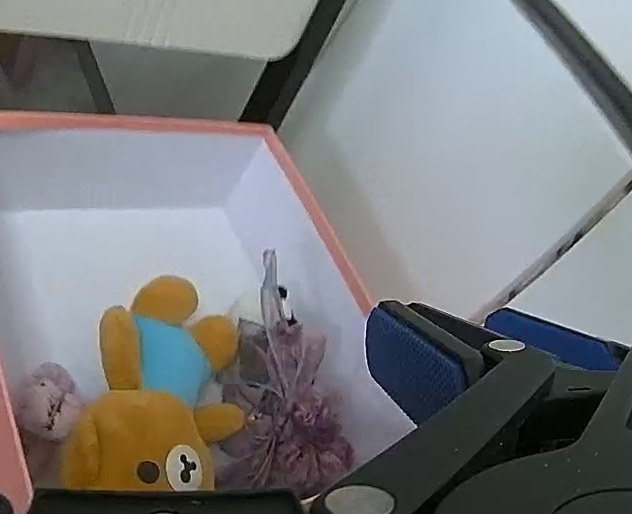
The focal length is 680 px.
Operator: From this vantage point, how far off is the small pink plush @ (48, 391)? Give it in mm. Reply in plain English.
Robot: 424mm or so.
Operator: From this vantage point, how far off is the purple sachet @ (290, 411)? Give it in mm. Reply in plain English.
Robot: 511mm or so.
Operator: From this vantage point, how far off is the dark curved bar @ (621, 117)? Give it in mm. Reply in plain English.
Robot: 481mm or so.
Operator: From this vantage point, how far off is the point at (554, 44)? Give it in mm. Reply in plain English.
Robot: 513mm or so.
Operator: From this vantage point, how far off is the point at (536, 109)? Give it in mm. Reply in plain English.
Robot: 533mm or so.
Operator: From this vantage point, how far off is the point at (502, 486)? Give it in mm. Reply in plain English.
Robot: 70mm or so.
